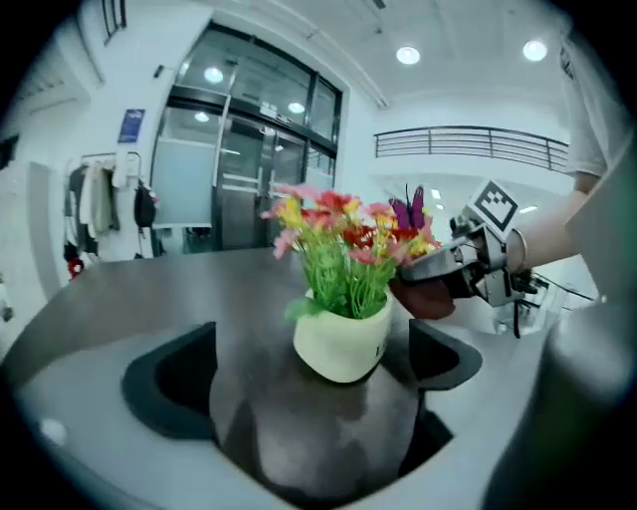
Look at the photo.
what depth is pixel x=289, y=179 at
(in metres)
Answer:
Roughly 2.734 m from the viewpoint.
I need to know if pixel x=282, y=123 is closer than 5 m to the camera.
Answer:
Yes.
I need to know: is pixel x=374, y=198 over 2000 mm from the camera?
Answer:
Yes.
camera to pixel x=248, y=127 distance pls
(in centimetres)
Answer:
Close to 193.2 cm.
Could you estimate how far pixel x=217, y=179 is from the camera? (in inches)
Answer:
Somewhere near 73.9 in.
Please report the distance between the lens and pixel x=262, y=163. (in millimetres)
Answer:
Roughly 2301 mm from the viewpoint.
